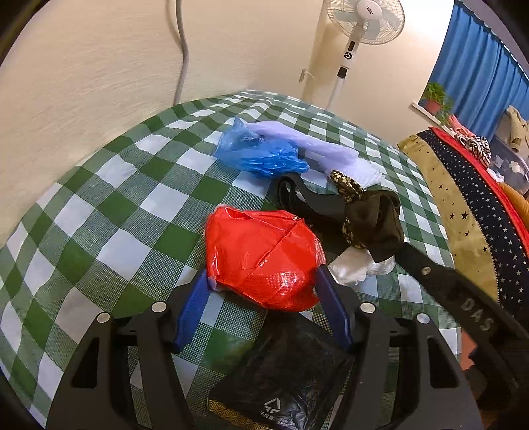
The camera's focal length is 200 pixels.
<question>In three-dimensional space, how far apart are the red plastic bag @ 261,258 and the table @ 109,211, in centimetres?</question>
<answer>My estimate is 12.2cm.</answer>
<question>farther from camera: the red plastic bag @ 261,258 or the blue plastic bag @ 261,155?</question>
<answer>I'd go with the blue plastic bag.</answer>
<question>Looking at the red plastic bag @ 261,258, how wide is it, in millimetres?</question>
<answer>70mm wide.</answer>
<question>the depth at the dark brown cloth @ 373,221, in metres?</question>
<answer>It's about 0.122m away.</answer>
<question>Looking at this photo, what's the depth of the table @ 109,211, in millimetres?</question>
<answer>125mm or so.</answer>
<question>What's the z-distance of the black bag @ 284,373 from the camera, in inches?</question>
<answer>Close to 3.6in.</answer>
